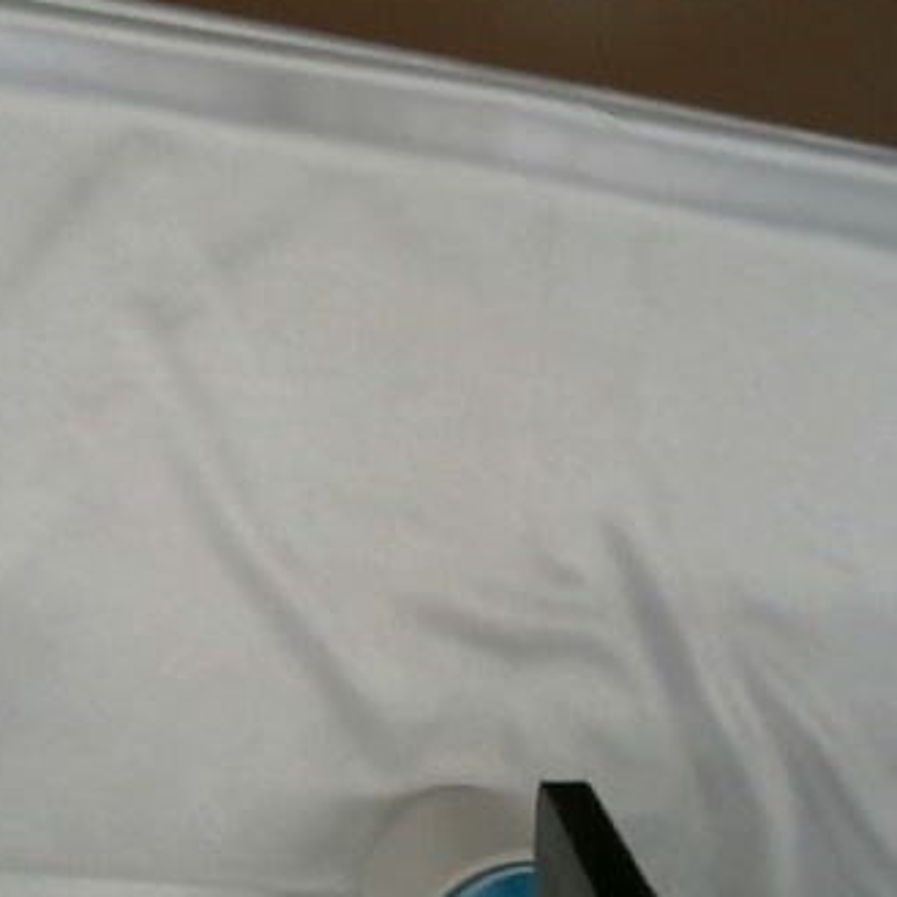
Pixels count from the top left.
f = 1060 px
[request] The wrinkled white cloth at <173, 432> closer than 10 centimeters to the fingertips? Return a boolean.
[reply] False
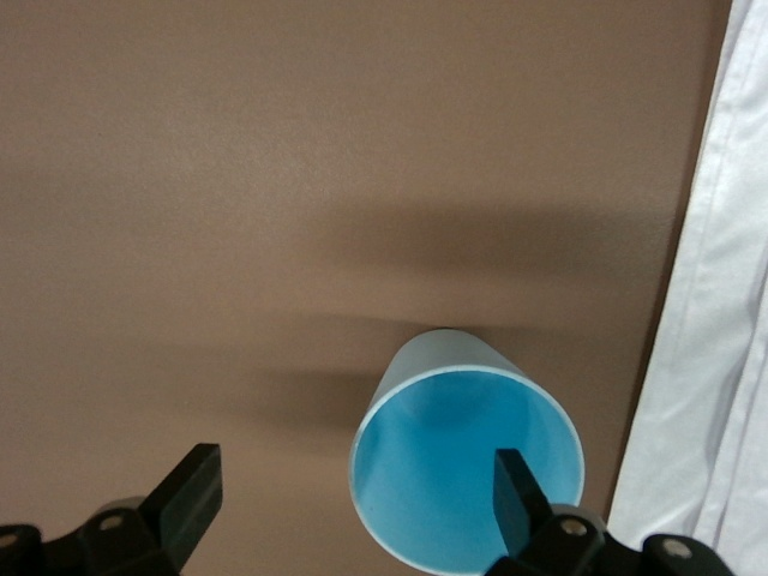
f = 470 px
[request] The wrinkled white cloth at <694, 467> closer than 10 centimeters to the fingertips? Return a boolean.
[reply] False
